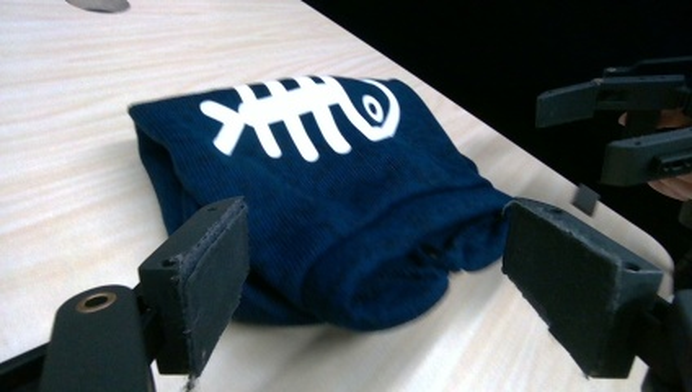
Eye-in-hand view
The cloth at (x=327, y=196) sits 7.4 in from the camera.
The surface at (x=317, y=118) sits 8.5 in from the camera.
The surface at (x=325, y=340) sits 6.6 in from the camera.
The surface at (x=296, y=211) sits 6.4 in from the camera.
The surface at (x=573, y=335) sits 2.8 in from the camera.
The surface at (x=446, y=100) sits 15.6 in from the camera.
